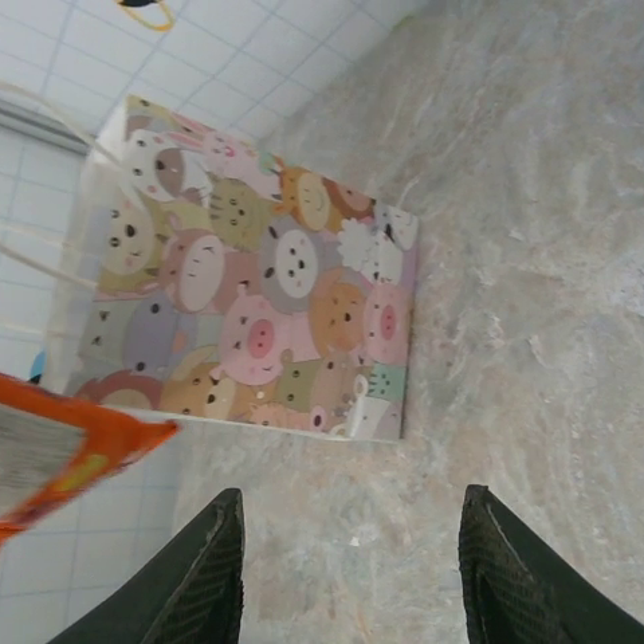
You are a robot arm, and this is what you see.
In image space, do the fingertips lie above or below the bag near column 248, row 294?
In the image, the fingertips are below the bag near column 248, row 294.
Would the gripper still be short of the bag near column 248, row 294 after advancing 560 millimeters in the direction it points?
no
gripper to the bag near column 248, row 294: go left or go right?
From what I can see, left.
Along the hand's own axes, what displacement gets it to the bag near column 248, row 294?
Shift 68 millimeters to the left, 65 millimeters down and 257 millimeters forward.
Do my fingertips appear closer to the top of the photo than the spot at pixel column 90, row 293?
No.
